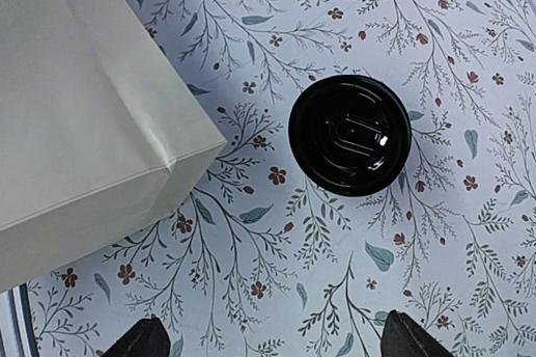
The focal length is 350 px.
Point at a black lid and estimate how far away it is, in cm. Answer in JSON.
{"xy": [350, 131], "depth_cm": 25.7}
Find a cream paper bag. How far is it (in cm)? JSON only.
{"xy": [74, 139], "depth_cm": 18.1}
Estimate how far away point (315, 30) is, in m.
0.367
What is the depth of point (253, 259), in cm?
30.3
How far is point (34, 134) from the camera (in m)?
0.169
